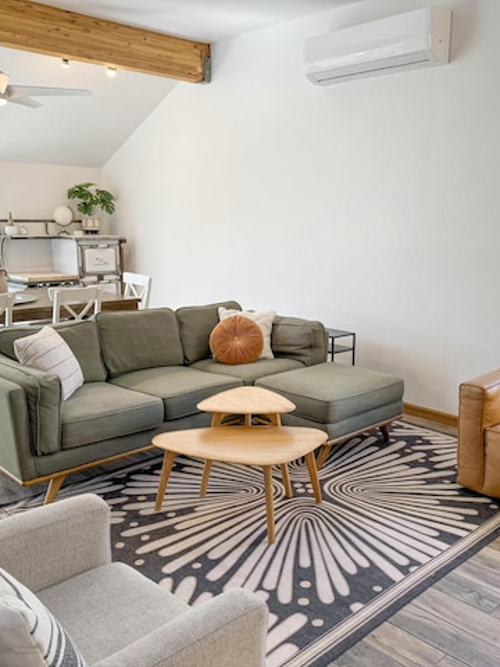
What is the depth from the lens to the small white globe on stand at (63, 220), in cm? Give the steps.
Opposite edges: (63, 205), (63, 234)
Physical size across the line of sight ≈ 32.8 cm
Apparent size = 234 - 205 = 29 px
Focal length ≈ 600 px
Depth = focal length * physical size / apparent size = 600 * 32.8 / 29 = 678.6 cm
